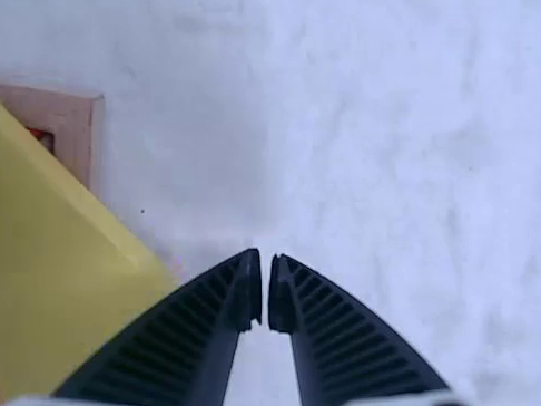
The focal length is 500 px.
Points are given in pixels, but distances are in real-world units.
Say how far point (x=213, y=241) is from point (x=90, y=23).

6.4 cm

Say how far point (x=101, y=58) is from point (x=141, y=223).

4.5 cm

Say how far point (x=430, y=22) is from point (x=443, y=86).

1.5 cm

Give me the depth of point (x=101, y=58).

12.5 cm

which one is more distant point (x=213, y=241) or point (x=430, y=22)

point (x=213, y=241)

